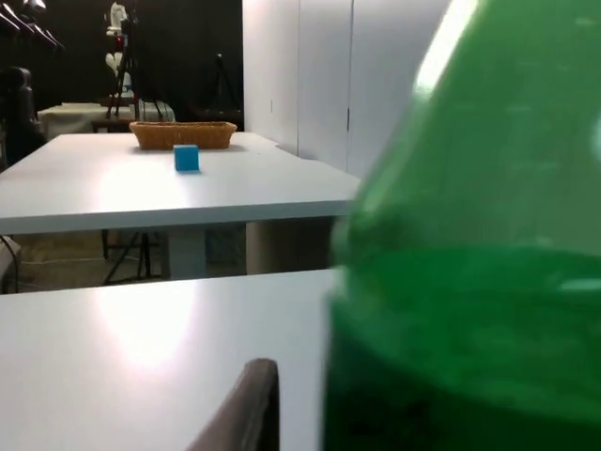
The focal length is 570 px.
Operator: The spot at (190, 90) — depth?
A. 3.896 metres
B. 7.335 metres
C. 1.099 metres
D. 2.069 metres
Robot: A.
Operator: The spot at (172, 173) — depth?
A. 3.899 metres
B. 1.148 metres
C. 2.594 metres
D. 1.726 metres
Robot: B.
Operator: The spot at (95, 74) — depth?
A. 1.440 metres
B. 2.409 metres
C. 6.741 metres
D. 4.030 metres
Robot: D.
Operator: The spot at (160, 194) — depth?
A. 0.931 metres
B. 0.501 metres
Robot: A.
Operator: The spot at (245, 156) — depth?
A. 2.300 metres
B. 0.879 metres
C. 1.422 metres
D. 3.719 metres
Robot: C.
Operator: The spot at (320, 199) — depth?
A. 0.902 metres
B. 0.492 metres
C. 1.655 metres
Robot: A.
